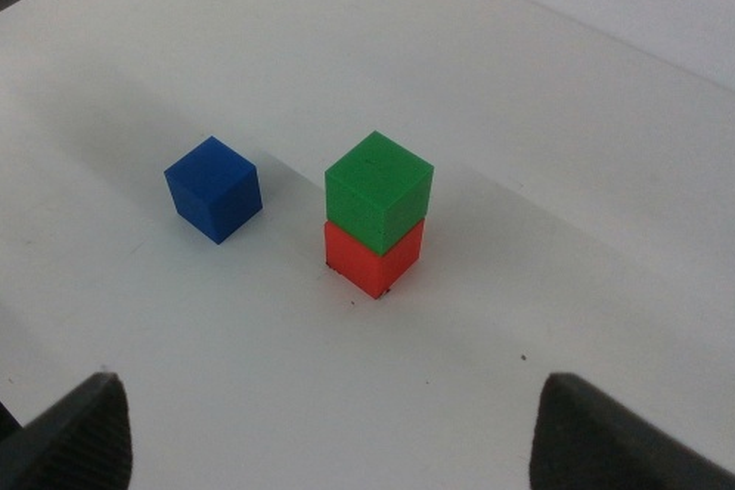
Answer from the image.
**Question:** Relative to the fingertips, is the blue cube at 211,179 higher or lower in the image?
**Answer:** higher

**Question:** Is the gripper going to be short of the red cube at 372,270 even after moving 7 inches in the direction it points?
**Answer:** yes

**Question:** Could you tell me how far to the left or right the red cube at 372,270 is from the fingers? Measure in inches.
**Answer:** right 2 inches

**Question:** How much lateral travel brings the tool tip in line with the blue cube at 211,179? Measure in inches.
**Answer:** left 3 inches

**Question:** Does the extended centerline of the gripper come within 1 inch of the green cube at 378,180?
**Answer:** no

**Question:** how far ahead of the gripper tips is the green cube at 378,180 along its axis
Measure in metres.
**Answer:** 0.30 metres

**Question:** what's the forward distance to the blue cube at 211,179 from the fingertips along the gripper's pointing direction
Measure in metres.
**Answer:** 0.38 metres

